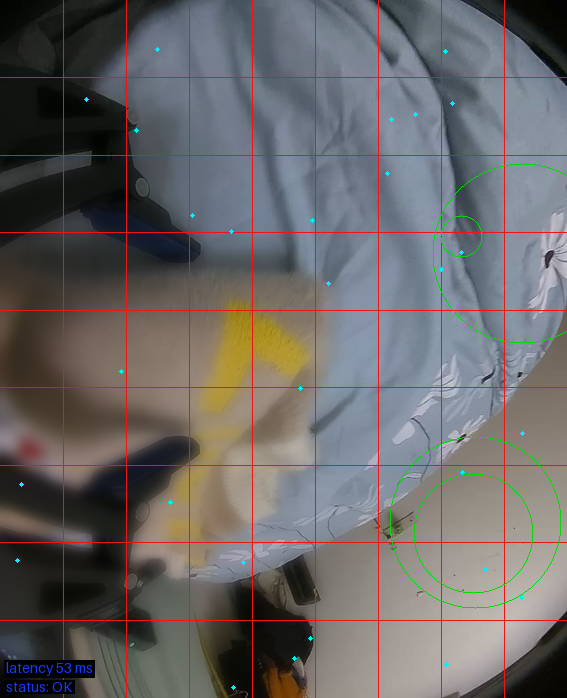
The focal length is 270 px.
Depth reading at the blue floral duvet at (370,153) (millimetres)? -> 104
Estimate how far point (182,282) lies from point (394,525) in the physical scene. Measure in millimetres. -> 1872
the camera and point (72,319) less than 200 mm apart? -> Yes.
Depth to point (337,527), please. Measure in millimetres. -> 564
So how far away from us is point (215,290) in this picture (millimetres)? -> 97
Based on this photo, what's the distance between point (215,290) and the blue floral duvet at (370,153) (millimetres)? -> 108
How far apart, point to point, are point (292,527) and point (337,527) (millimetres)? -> 190
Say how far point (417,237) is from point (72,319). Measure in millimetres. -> 168
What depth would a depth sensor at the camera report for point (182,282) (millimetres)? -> 94
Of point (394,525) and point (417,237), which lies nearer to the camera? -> point (417,237)
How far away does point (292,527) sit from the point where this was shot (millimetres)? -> 461
